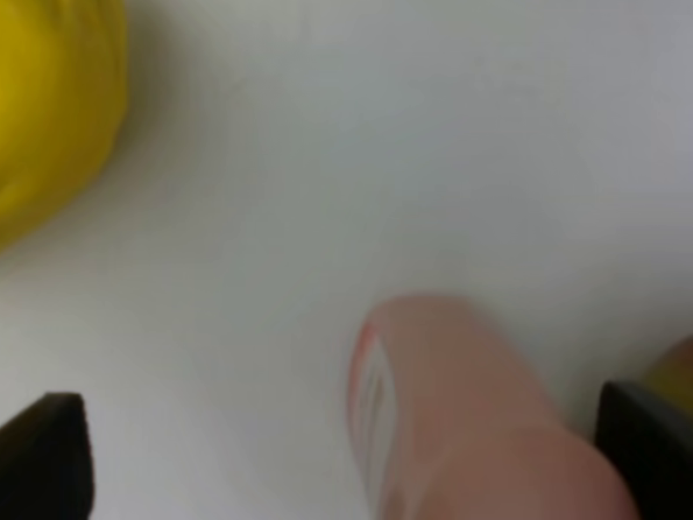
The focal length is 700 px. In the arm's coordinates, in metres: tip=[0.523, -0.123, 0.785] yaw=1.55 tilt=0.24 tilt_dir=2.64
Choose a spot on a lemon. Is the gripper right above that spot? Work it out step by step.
Lemon: pixel (36, 27)
Going straight down, the gripper lands at: (311, 328)
Offset right in the picture ≈ -0.048 m
Offset up in the picture ≈ 0.065 m
Picture right, in the arm's axes = (cos(yaw), sin(yaw)) = (cos(1.55), sin(1.55)) = (0.021, 1.000)
Picture up, in the arm's axes = (-sin(yaw), cos(yaw)) = (-1.000, 0.021)
Move = offset right × picture right + offset up × picture up = -0.048 × (0.021, 1.000) + 0.065 × (-1.000, 0.021) = (-0.066, -0.047) m
Target = tip + move = (0.523, -0.123) + (-0.066, -0.047) = (0.457, -0.170) m
Distance to move = √((-0.066)² + (-0.047)²) = 0.081 m
Lined up (within 0.02 m)? 0.081 ≥ 0.02, so no
